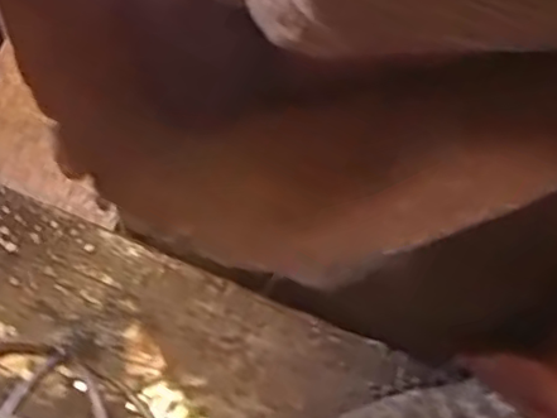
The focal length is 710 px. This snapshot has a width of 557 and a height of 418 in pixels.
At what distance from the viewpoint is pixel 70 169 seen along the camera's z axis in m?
0.210

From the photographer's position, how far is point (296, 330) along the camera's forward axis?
404mm

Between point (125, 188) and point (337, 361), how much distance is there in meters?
0.216

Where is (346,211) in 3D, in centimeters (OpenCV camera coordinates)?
(1.8, 0.0, 21.3)

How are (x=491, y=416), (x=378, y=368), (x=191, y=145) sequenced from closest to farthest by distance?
(x=191, y=145) < (x=491, y=416) < (x=378, y=368)

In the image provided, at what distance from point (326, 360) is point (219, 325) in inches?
2.35

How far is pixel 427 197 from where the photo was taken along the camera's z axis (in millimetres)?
199

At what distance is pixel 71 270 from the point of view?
1.316 feet

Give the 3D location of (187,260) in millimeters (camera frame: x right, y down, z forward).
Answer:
(-54, 29, 411)

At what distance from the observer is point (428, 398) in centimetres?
36.1

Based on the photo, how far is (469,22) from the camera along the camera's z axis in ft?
0.523

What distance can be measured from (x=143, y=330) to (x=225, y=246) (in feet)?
0.661

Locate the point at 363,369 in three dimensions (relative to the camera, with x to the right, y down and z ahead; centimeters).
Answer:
(4.1, 8.4, 39.9)

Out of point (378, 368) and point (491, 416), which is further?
point (378, 368)

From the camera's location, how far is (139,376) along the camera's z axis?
387mm

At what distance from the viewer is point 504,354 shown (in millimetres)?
364

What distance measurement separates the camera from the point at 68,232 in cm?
40.7

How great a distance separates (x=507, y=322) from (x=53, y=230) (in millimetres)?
244

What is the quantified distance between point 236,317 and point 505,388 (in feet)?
0.441

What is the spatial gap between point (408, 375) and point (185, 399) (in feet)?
0.386

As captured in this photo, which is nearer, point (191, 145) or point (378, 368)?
point (191, 145)

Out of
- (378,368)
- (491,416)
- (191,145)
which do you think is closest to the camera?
(191,145)
